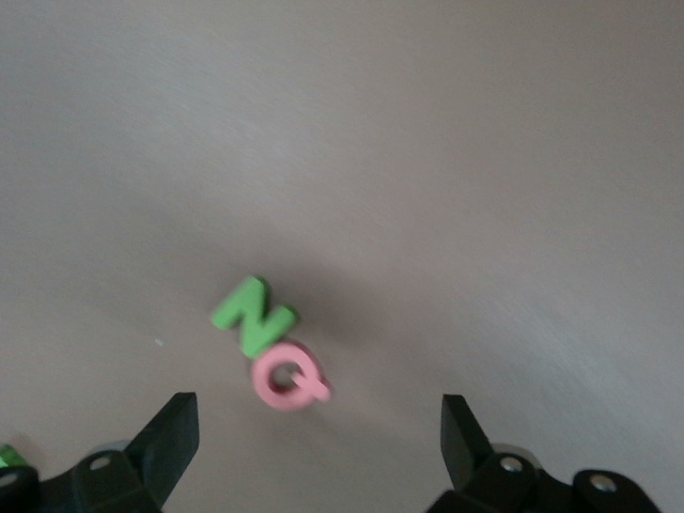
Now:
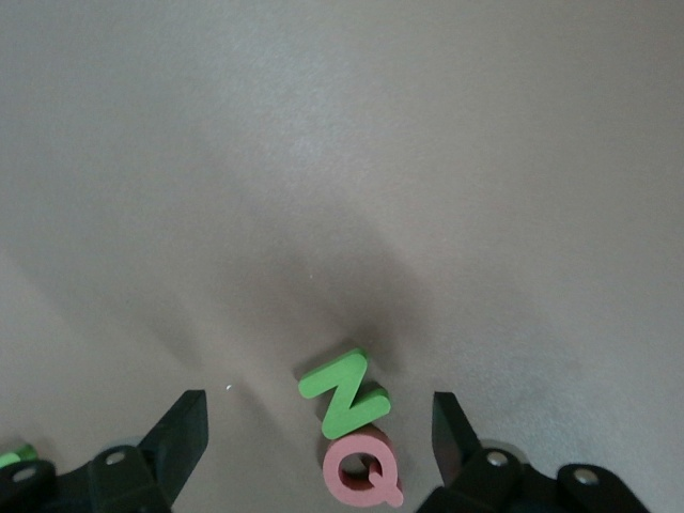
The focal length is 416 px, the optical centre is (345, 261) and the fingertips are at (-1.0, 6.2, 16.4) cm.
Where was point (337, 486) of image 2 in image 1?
[271, 397]
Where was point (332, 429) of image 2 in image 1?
[251, 348]
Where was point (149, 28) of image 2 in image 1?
out of view
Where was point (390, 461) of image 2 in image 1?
[307, 361]
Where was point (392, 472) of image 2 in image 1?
[312, 370]
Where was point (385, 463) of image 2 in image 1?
[304, 365]
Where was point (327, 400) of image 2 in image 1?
[241, 327]
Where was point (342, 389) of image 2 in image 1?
[250, 314]
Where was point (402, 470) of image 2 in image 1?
[324, 369]
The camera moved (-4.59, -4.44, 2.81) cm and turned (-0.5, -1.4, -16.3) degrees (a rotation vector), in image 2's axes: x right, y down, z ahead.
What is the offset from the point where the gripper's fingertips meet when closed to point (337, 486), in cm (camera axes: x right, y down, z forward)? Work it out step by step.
Match in image 1: (271, 397)
Lens distortion: small
Without the rotation = (271, 397) rotated by (0.5, 1.4, 16.3) degrees = (247, 368)
Parallax in y = 368 - 486 = -118 px
Pixels from centre = 368 - 261 = 107 px
Depth = (focal length * move down - pixels from centre * move ahead) / parallax = (416 * (-4.44) - 107 * 2.81) / (-118) = (-1847.04 - 300.67) / (-118) = -2147.71 / (-118) = 18.2 cm
Right of the camera ≈ -0.4 cm
Down from the camera ≈ 10.0 cm
Offset = (right, down, depth) - fingertips = (-0.4, 10.0, 18.2) - (-1.0, 6.2, 16.4) = (0.6, 3.8, 1.8) cm
If I closed now, would that point be between the fingertips? no
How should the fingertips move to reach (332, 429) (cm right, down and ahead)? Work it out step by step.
Match in image 1: (251, 348)
Lens distortion: small
Without the rotation = (251, 348) rotated by (0.5, 1.4, 16.3) degrees = (242, 316)
Parallax in y = 316 - 429 = -113 px
Pixels from centre = 316 - 261 = 55 px
Depth = (focal length * move down - pixels from centre * move ahead) / parallax = (416 * (-4.44) - 55 * 2.81) / (-113) = (-1847.04 - 154.55) / (-113) = -2001.59 / (-113) = 17.7 cm
Right of the camera = (x - centre x) * depth / focal length = (332 - 345) * 17.7 / 416 = -0.6 cm
Down from the camera = (y - centre y) * depth / focal length = (429 - 261) * 17.7 / 416 = 7.1 cm
Offset = (right, down, depth) - fingertips = (-0.6, 7.1, 17.7) - (-1.0, 6.2, 16.4) = (0.4, 0.9, 1.3) cm
If I closed now, would that point be between the fingertips? maybe
